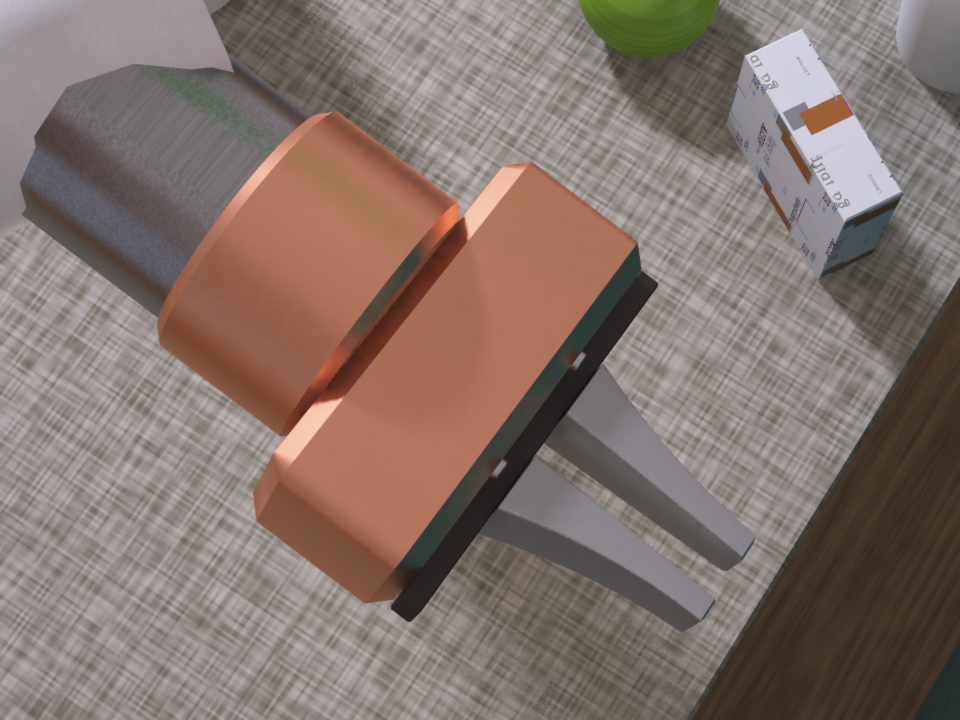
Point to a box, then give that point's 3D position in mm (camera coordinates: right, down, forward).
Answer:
(811, 154), at (135, -84, 830)

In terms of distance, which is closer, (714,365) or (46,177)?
(46,177)

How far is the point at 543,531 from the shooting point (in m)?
0.472

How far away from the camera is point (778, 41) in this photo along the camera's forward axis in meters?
0.845

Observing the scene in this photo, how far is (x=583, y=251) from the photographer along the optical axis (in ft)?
1.589

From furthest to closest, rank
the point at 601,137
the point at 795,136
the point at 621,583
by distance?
the point at 601,137 > the point at 795,136 > the point at 621,583

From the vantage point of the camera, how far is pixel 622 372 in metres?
0.879

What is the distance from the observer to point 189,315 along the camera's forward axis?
1.515ft

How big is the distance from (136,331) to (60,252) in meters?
0.051

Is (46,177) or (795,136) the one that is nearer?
(46,177)

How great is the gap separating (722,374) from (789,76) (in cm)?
13.1

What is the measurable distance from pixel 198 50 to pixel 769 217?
18.69 inches

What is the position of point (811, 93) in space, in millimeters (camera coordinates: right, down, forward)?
(136, -110, 838)

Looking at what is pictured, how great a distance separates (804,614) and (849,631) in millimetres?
35

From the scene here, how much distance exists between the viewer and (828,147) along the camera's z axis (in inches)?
32.73

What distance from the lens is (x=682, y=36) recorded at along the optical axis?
0.886 meters

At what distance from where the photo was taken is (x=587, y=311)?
1.573 ft

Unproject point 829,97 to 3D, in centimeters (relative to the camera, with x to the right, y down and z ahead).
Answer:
(14.4, -10.8, 83.8)
